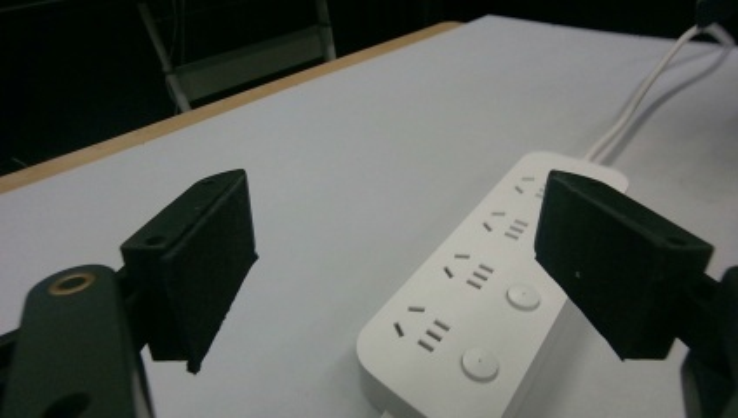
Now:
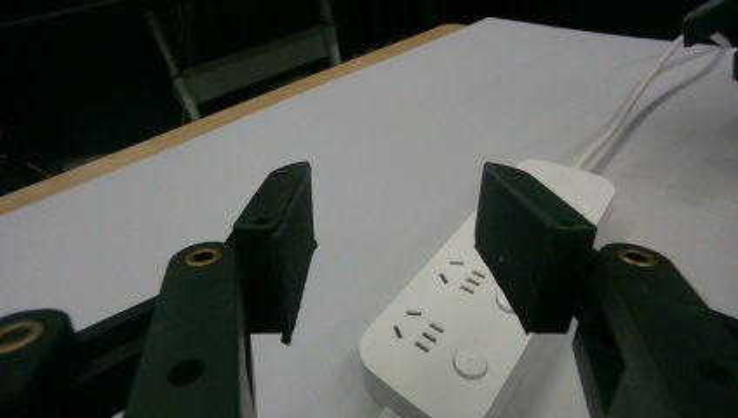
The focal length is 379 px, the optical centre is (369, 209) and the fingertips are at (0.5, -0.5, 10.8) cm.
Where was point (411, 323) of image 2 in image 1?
[413, 319]
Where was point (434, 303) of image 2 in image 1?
[438, 299]
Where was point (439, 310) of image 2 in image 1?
[444, 306]
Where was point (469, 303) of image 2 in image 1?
[477, 299]
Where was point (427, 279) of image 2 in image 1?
[430, 273]
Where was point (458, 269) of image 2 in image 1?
[464, 262]
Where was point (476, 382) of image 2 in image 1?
[486, 385]
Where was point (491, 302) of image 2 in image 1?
[501, 297]
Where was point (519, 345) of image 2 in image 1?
[534, 344]
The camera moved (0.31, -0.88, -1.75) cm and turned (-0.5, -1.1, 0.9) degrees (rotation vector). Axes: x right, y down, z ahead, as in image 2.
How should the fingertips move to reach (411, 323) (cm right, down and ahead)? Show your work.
In image 1: (413, 319)
Lens distortion: small, but the point shifts too little to triangulate reliably
Depth ≈ 19.3 cm
Right of the camera = (x − centre x) × depth / focal length = (411 − 369) × 19.3 / 379 = 2.1 cm
Down from the camera = (y − centre y) × depth / focal length = (323 − 209) × 19.3 / 379 = 5.8 cm
From the fingertips = (right, down, depth) − fingertips = (2.1, 5.8, 19.3) − (0.5, -0.5, 10.8) = (1.6, 6.3, 8.5) cm
Between the fingers? no
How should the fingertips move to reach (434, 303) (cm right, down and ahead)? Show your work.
In image 1: (438, 299)
Lens distortion: small
With the camera's turn undone = (438, 299) rotated by (0.5, 1.1, -0.9) degrees = (447, 295)
Disparity in x = 447 − 434 = 13 px
Pixels from centre = 447 − 369 = 78 px
Depth = (focal length × move right − pixels from centre × move ahead) / disparity = (379 × 0.31 − 78 × (-1.75)) / 13 = (117.49 − (-136.5)) / 13 = 253.99 / 13 = 19.5 cm
Right of the camera = (x − centre x) × depth / focal length = (434 − 369) × 19.5 / 379 = 3.3 cm
Down from the camera = (y − centre y) × depth / focal length = (303 − 209) × 19.5 / 379 = 4.8 cm
From the fingertips = (right, down, depth) − fingertips = (3.3, 4.8, 19.5) − (0.5, -0.5, 10.8) = (2.8, 5.3, 8.7) cm
Between the fingers? no
